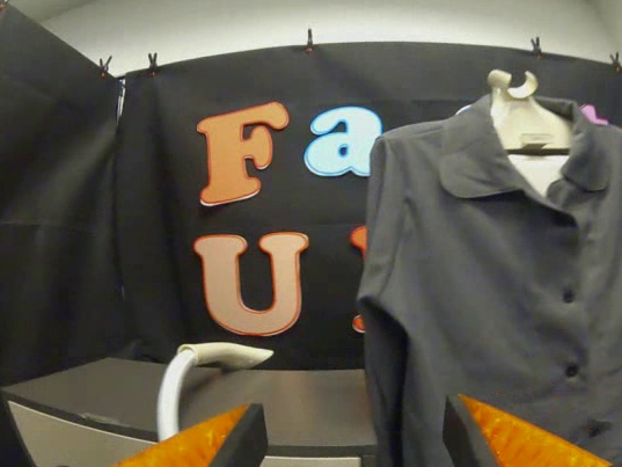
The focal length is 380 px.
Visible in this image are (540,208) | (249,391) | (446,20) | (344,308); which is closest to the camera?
(540,208)

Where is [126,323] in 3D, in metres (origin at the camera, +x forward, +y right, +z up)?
(1.068, -0.590, -0.315)

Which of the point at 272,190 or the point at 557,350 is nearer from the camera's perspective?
the point at 557,350

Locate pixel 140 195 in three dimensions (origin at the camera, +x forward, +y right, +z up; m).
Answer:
(1.123, -0.546, 0.143)

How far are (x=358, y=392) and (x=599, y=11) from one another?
10.401 ft

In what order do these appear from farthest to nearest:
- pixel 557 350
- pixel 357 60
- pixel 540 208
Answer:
pixel 357 60 > pixel 540 208 > pixel 557 350

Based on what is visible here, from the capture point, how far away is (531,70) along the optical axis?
1041mm

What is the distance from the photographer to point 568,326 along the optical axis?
0.335m

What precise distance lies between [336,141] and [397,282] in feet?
2.566

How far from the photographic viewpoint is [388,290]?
365 millimetres

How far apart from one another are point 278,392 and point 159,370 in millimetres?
253

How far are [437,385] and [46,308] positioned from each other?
0.955 m

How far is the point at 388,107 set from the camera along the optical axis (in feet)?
3.515

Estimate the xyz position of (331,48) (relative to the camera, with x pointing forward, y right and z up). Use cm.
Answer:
(114.3, 5.2, 72.1)

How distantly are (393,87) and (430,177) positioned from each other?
810mm

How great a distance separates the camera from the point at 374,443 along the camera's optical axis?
330 mm

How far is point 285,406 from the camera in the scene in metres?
0.448

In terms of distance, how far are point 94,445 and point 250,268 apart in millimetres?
737

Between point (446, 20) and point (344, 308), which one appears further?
point (446, 20)

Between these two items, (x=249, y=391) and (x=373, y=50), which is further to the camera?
(x=373, y=50)

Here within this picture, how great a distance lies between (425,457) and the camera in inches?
12.64

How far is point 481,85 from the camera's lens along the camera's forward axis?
1046mm

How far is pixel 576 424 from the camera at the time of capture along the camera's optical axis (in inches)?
11.86
